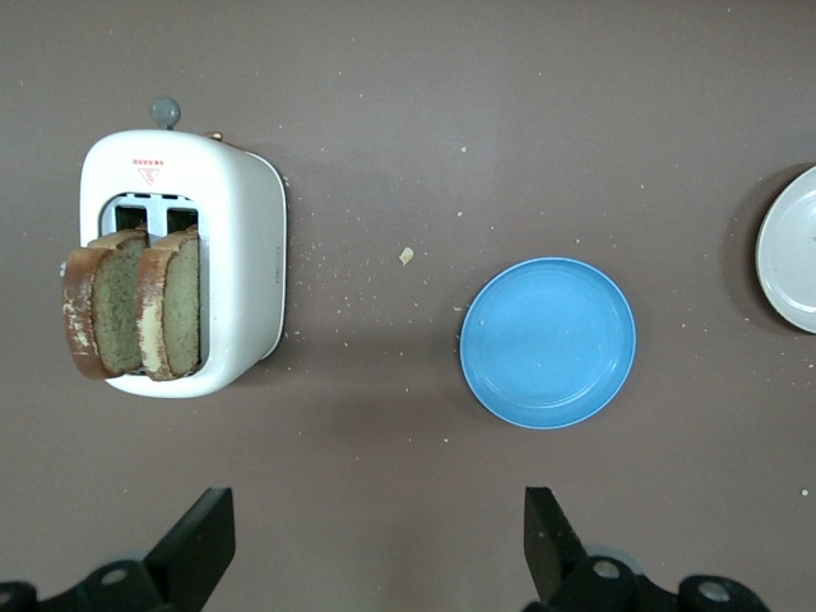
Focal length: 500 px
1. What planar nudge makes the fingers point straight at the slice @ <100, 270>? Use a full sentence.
The sideways and vertical offset from the gripper's axis to the slice @ <100, 270> is 20.5 centimetres left and 7.5 centimetres up.
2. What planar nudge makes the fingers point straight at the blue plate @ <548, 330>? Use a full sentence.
The sideways and vertical offset from the gripper's axis to the blue plate @ <548, 330> is 16.6 centimetres right and 0.5 centimetres up.
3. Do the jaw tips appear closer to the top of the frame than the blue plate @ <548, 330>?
No.
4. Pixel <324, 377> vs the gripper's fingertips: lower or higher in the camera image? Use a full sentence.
In the camera image, pixel <324, 377> appears higher than the gripper's fingertips.
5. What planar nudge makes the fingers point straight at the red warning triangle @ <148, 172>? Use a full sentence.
The sideways and vertical offset from the gripper's axis to the red warning triangle @ <148, 172> is 19.7 centimetres left and 15.1 centimetres up.
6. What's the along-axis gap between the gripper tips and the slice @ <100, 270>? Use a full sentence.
Only counting the approach direction, the slice @ <100, 270> is forward of the fingertip plane by 18.1 centimetres.
